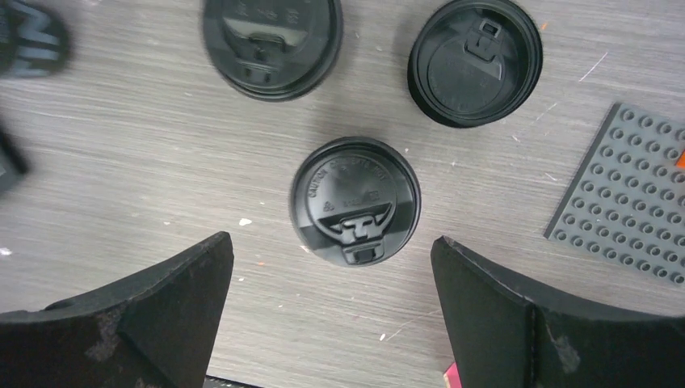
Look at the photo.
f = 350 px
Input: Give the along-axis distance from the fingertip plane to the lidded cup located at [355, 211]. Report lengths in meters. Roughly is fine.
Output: 0.06
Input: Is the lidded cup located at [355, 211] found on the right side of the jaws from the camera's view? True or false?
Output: True.
